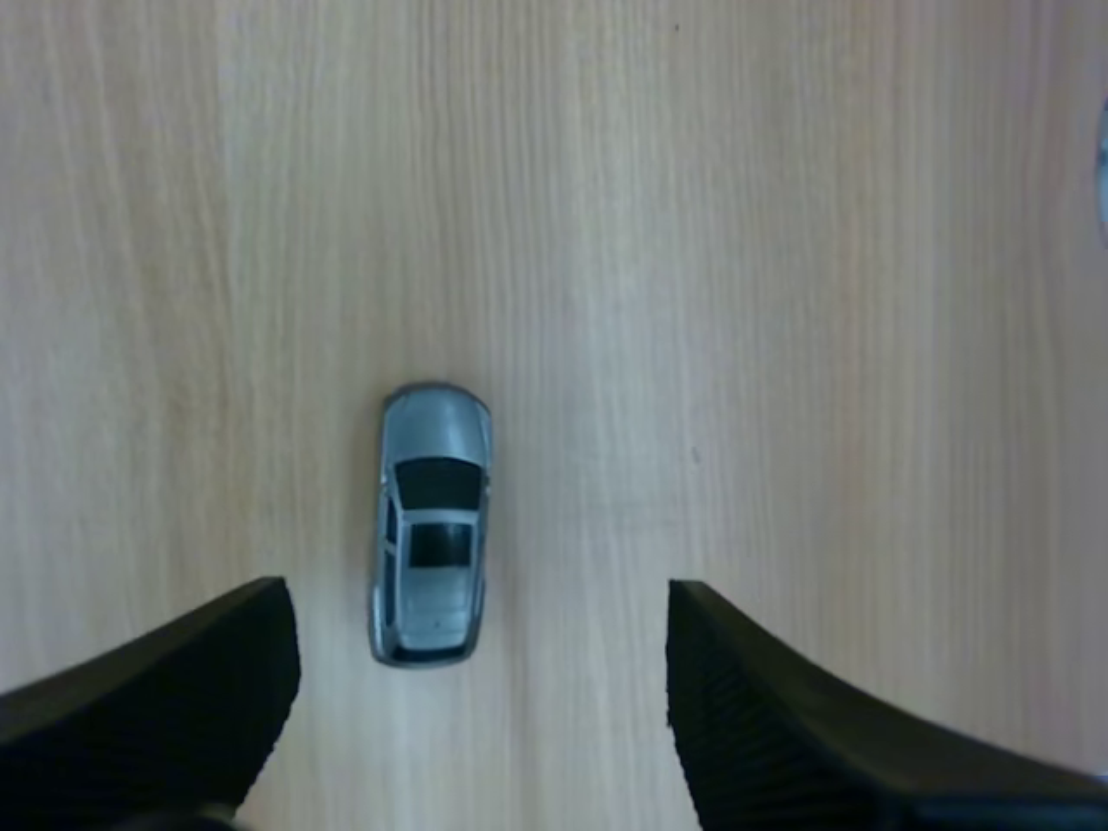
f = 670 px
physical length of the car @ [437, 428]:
6 cm
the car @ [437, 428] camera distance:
15 cm
